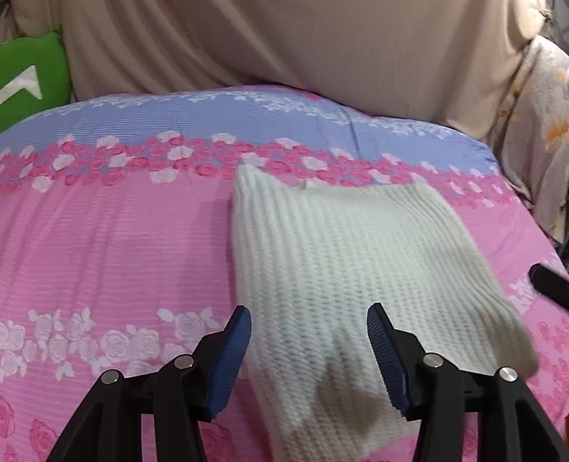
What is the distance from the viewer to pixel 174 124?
1.314 feet

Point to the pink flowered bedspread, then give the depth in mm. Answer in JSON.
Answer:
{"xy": [91, 261], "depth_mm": 205}

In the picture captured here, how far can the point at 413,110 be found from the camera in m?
0.62

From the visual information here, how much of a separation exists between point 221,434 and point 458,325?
0.598 ft

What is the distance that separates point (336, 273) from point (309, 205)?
0.06 metres

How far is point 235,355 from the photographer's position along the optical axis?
0.09m

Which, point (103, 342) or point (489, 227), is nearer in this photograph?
point (103, 342)

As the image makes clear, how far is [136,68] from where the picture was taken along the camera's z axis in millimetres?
492

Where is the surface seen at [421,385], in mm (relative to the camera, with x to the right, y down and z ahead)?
(40, 46, 63)

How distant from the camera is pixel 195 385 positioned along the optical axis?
6.8 centimetres

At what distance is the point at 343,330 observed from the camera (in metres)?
0.14

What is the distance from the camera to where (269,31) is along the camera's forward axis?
0.45 metres

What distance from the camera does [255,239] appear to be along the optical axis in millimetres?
187

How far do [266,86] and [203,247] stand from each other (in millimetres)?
489

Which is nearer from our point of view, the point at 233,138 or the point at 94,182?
the point at 94,182

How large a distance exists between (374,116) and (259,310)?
2.145 ft

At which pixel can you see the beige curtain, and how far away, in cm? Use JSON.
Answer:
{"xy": [309, 22], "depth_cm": 43.4}

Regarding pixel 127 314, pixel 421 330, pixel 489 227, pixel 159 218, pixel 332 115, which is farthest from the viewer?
pixel 332 115

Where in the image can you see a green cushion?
(17, 83)

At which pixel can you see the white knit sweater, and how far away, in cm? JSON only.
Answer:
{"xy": [344, 270], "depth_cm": 17.1}

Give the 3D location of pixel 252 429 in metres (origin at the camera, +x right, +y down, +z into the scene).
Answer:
(-0.025, 0.133, 0.144)
